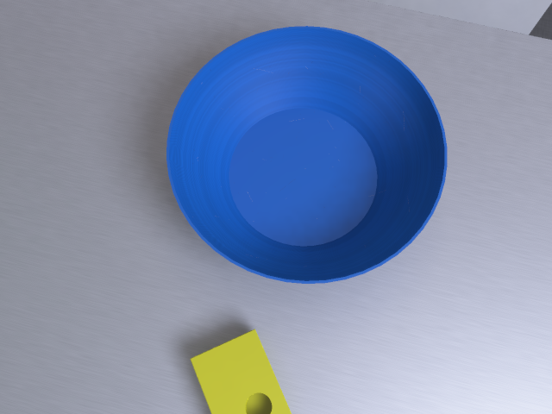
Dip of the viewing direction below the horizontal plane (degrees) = 72
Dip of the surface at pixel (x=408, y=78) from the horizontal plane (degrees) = 68
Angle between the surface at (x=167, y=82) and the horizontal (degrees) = 0
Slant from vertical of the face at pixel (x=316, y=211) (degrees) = 90
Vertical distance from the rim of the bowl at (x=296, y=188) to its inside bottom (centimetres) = 5.7
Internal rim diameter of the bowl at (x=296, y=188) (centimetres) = 19.5
